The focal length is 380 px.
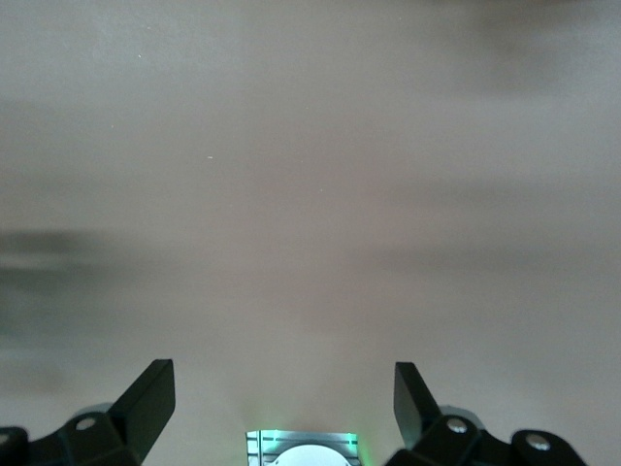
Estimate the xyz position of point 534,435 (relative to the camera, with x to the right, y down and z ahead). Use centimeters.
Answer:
(5.8, 5.3, 9.7)

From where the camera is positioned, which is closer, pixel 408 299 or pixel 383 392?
pixel 408 299

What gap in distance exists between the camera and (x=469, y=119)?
0.475 meters

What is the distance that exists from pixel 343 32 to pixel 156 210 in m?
0.338

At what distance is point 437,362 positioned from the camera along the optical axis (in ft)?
1.984

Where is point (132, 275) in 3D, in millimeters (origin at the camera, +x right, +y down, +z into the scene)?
(-271, 61, 562)

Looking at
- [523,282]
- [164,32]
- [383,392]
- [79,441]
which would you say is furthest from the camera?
[383,392]

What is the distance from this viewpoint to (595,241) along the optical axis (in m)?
0.528

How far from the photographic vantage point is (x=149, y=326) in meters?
0.592

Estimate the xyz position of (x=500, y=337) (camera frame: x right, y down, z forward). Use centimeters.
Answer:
(29.4, 16.1, 58.5)

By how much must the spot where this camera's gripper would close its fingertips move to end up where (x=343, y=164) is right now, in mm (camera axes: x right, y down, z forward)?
(52, -152, 334)

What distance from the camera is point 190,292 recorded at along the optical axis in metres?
0.569

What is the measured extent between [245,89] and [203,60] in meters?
0.060

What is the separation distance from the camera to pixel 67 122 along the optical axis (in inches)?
19.15

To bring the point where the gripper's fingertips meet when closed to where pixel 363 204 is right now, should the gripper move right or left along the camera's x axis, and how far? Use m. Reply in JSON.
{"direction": "right", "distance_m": 0.080}

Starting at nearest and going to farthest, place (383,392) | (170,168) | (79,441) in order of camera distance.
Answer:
(79,441), (170,168), (383,392)

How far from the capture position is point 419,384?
5.00 inches

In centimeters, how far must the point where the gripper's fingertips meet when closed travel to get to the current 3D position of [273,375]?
49.1

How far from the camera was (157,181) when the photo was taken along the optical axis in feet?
1.676

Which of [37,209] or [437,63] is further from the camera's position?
[37,209]

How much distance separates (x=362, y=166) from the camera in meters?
0.498

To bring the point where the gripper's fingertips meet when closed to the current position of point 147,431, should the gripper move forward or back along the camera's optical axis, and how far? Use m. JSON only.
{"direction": "back", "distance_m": 0.038}

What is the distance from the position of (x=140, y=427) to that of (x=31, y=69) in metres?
0.529

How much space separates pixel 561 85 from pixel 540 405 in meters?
0.509

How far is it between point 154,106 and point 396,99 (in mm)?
307

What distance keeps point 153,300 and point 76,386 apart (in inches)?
9.26

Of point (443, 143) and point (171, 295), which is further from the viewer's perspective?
point (171, 295)
